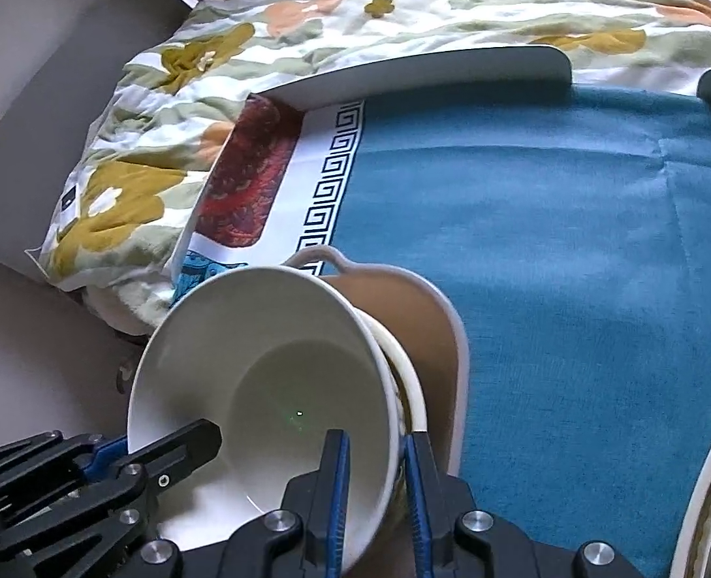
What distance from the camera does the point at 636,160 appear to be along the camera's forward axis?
200mm

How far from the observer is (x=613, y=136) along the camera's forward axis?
0.213 m

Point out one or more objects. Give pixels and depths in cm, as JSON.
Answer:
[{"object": "blue cloth", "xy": [601, 237], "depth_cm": 19.1}, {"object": "white bowl", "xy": [268, 394], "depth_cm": 16.6}, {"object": "beige dish", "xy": [431, 341], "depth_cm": 14.2}]

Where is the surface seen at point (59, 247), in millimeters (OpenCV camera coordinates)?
(-582, -103, 632)

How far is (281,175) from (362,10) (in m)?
0.676

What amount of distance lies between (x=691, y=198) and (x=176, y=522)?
31.5cm

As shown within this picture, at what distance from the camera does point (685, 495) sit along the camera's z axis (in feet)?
0.386

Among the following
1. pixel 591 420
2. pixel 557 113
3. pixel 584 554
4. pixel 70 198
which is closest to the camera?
pixel 584 554

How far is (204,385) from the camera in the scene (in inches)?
6.21

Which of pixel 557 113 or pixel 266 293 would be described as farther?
pixel 557 113

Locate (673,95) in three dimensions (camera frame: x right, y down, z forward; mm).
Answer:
(228, -155, 200)

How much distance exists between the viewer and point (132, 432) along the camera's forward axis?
5.43 inches

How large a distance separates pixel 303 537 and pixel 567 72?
31.6cm

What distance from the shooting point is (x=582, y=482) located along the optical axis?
0.473 ft

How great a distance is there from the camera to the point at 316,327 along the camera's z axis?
151 millimetres

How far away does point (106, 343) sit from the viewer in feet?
3.212

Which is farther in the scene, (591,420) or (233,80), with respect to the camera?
(233,80)

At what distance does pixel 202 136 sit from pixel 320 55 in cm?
29.6
